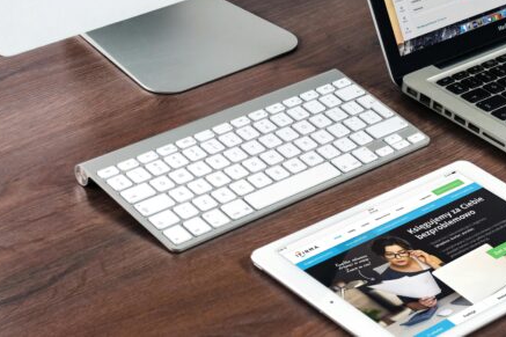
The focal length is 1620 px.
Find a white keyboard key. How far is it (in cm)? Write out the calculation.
Position in the image: (292, 185)
Opposite edges: (249, 203), (335, 168)
Apparent span = √((335 - 249)² + (203 - 168)²) = 93 px
Real span ≈ 7.8 cm
Distance = focal length × real span / apparent span = 1620 × 7.8 / 93 = 135.9 cm
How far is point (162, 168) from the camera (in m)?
1.382
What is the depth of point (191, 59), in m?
1.568
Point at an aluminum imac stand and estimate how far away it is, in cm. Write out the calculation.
Position in the image: (189, 43)
Opposite edges: (87, 41), (293, 36)
Apparent span = √((293 - 87)² + (41 - 36)²) = 206 px
Real span ≈ 20.4 cm
Distance = focal length × real span / apparent span = 1620 × 20.4 / 206 = 160.4 cm
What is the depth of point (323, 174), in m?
1.383
